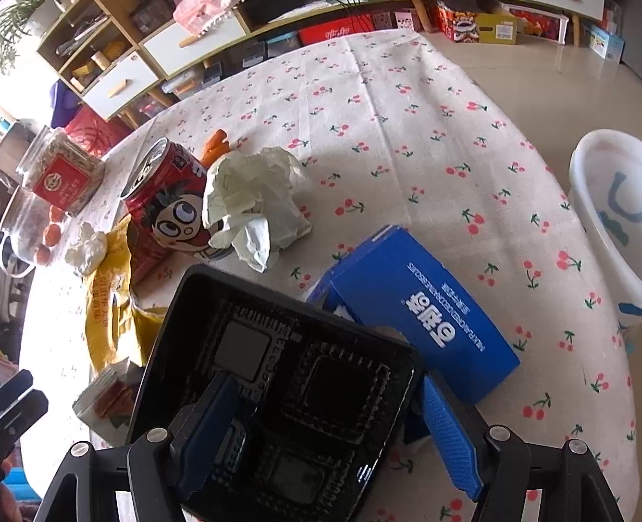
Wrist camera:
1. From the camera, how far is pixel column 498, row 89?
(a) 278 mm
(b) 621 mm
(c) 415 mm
(b)
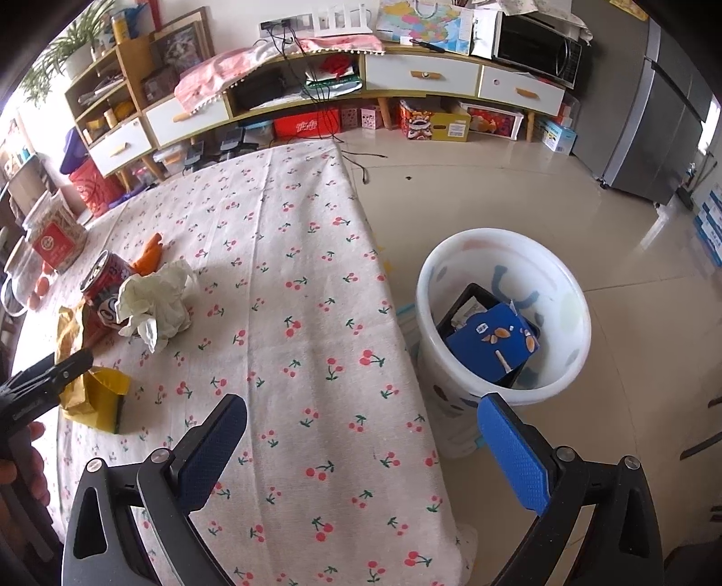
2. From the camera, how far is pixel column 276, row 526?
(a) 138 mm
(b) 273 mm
(a)
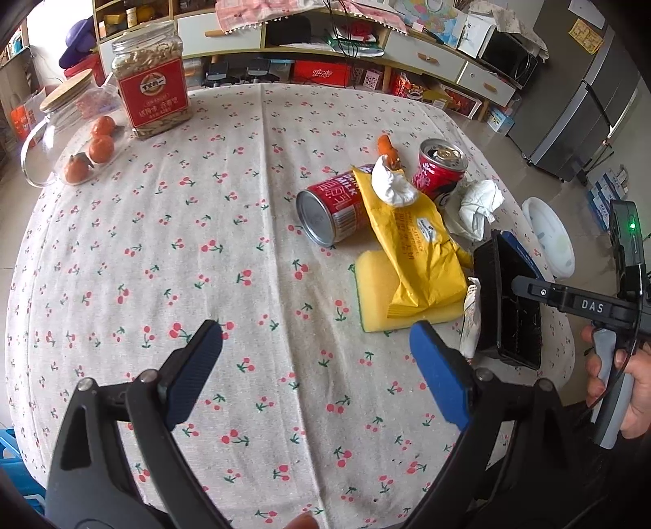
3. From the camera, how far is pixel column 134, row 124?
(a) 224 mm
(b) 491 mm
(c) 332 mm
(a)
